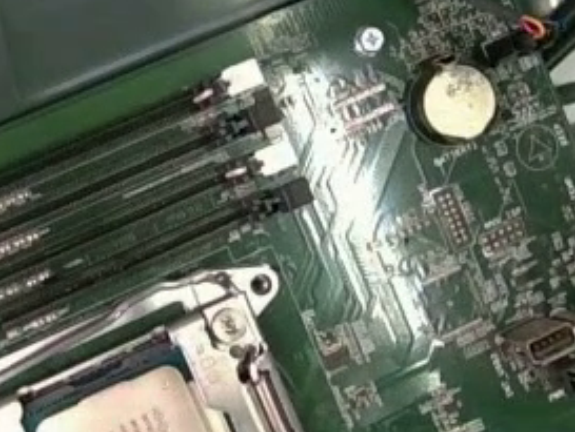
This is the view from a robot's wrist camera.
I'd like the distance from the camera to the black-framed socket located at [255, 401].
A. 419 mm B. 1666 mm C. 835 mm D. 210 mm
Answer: D. 210 mm
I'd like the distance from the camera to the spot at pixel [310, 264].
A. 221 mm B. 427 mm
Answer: A. 221 mm
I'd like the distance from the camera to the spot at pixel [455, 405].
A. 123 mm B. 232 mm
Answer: B. 232 mm
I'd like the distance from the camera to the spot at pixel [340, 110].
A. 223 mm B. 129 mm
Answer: A. 223 mm
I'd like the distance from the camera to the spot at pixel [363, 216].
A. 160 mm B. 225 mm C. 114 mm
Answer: B. 225 mm
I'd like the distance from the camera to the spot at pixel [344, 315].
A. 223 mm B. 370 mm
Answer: A. 223 mm
